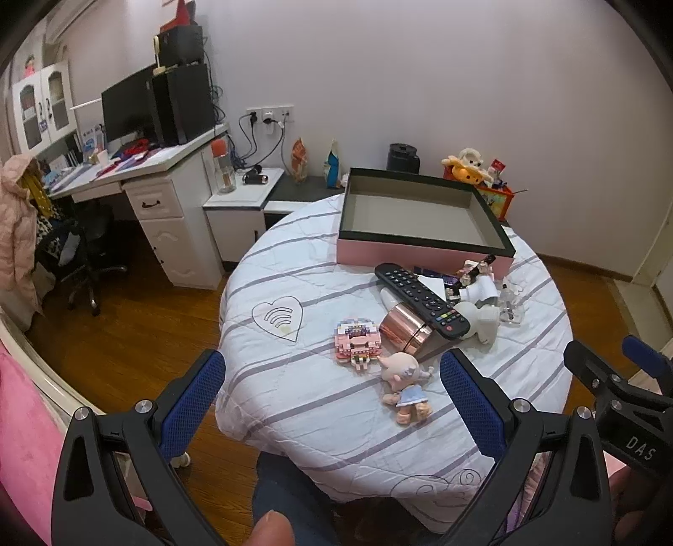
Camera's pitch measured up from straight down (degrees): 45
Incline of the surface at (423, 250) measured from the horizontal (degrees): 84
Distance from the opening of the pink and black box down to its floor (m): 0.053
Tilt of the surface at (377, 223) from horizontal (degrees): 1
